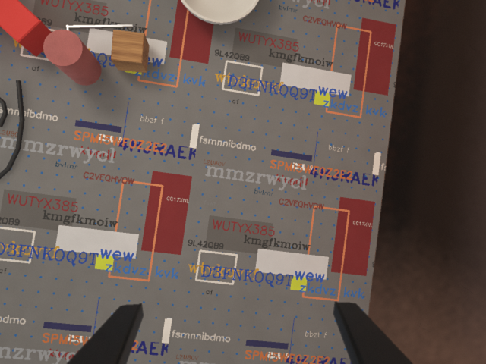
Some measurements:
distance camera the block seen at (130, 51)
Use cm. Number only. 40.0
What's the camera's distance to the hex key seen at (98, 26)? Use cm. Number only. 42.9
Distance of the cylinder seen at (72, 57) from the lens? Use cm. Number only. 36.3
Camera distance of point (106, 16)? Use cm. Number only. 43.4
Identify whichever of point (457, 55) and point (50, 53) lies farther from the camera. point (457, 55)
